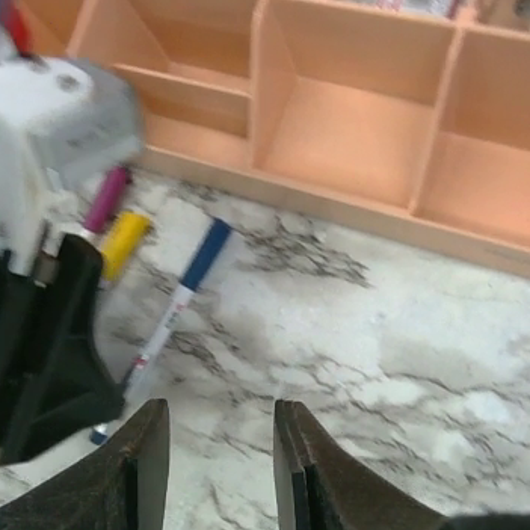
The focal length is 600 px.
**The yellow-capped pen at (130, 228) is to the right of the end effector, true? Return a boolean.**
false

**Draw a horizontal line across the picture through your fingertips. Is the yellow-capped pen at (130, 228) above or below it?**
above

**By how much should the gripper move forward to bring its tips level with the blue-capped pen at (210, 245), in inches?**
6.3 inches

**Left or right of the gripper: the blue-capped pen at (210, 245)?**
left

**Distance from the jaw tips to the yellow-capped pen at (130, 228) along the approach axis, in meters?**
0.179 meters

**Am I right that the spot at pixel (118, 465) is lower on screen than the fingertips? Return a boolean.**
true

